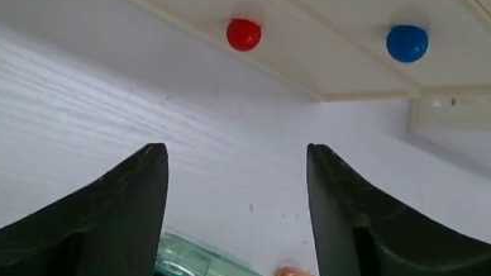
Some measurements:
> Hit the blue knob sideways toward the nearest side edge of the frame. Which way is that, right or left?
Right
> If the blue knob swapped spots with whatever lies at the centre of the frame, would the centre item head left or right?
Right
